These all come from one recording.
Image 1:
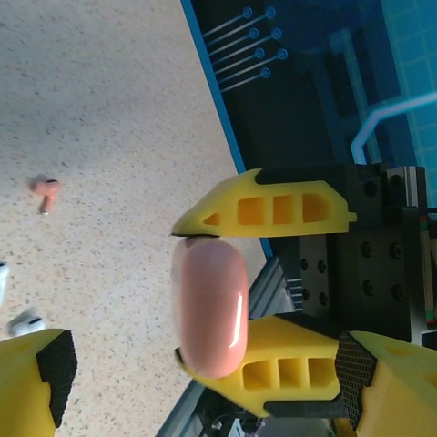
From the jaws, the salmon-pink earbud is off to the left as seen in the photo.
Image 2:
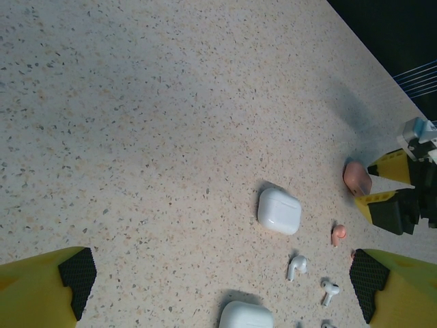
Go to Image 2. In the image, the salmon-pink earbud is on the right.
